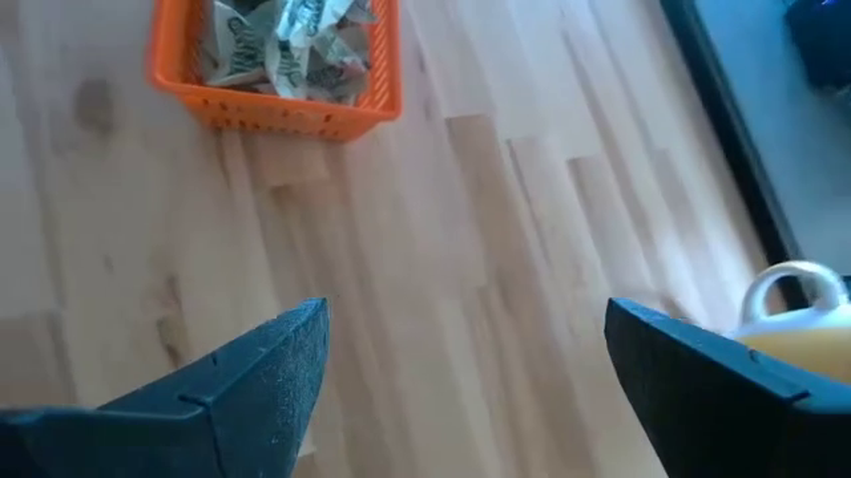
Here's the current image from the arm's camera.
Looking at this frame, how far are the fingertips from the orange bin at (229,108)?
167 millimeters
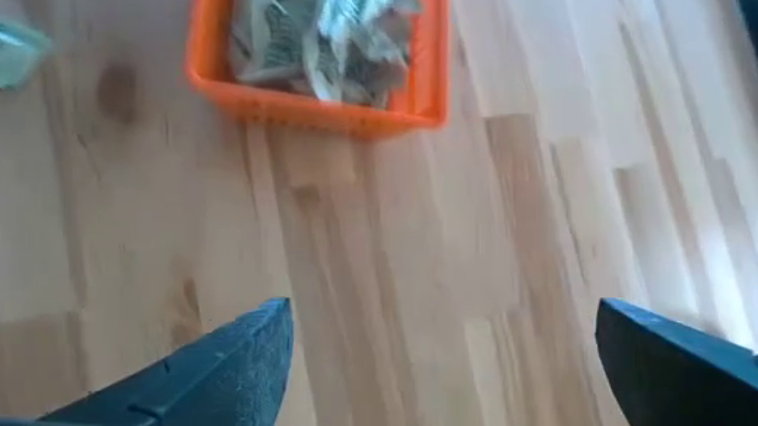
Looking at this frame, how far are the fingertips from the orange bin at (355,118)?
132 millimeters
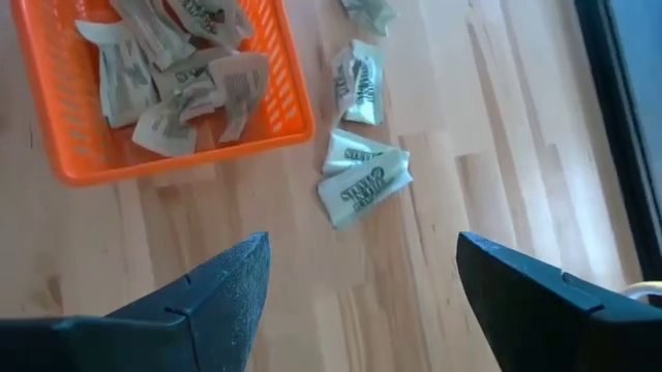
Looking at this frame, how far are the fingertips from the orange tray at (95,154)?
145 millimeters
